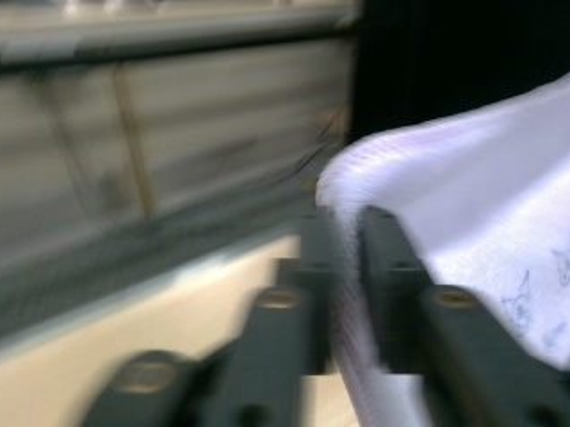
### what is distance of pixel column 287, row 155 to the camera
Use m. Use a full sentence.
In camera coordinates, pixel column 287, row 155 has a depth of 1.96 m.

### Who's farther from the camera here, pixel column 515, row 36 or pixel column 212, row 301? Use a full sentence.
Of pixel column 515, row 36 and pixel column 212, row 301, the one sitting further away is pixel column 515, row 36.

### Pixel column 195, row 246 or pixel column 298, row 112: which one is farther away from the camera? Use a full sentence.
Of pixel column 195, row 246 and pixel column 298, row 112, the camera is farther from pixel column 298, row 112.

### distance from camera to pixel column 280, row 91 (m)? Use a full sentence.
Pixel column 280, row 91 has a depth from the camera of 1.64 m.

### Give the depth of pixel column 260, row 36 relative to the camera. Use m. Use a full sentence.
The distance between the lens and pixel column 260, row 36 is 1.16 m.

